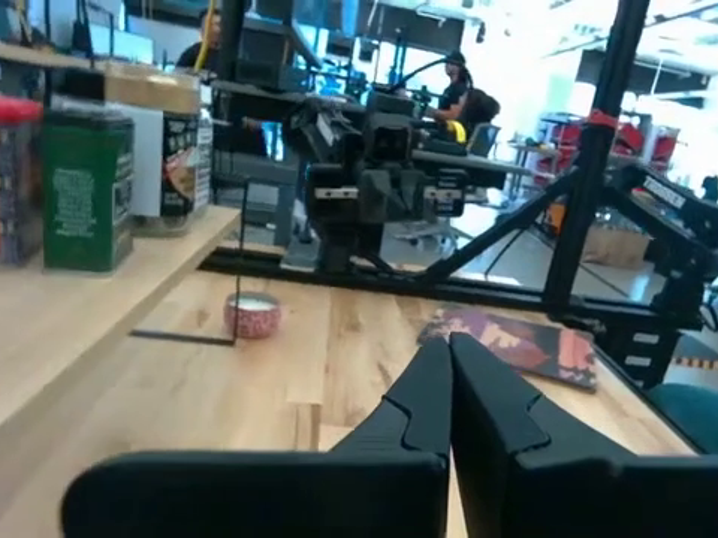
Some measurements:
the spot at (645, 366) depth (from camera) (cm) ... 80.6
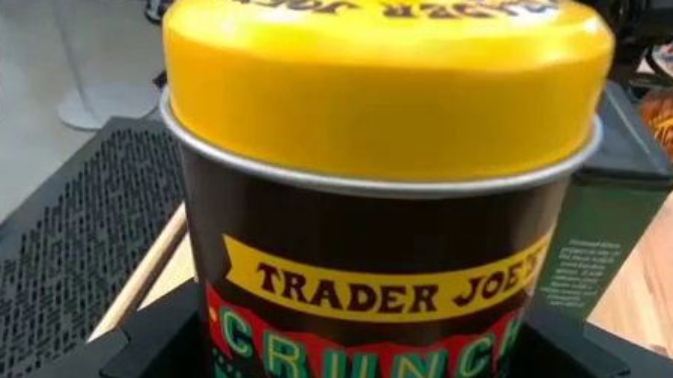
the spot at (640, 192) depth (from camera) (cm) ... 14.6
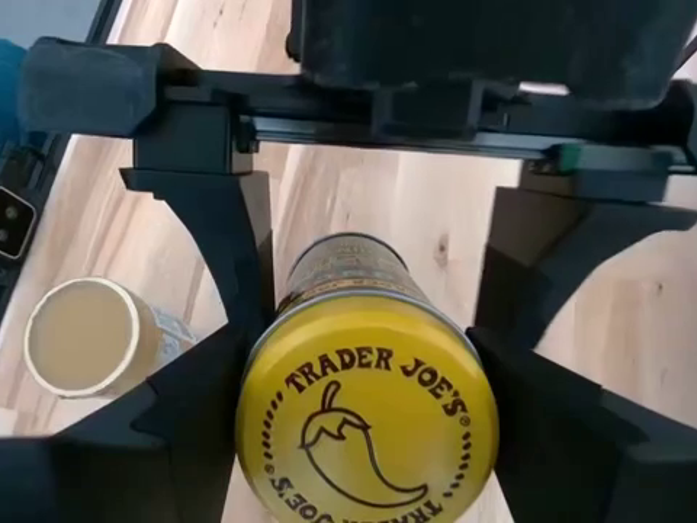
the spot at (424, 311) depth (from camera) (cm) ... 8.8
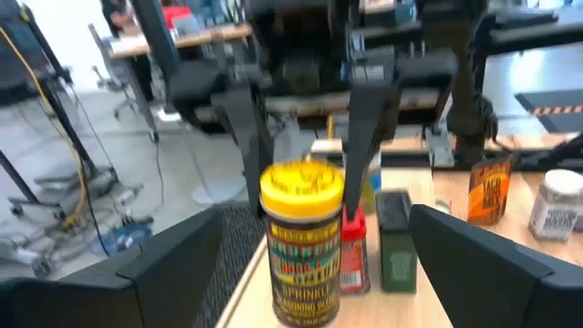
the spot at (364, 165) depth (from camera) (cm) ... 17.1
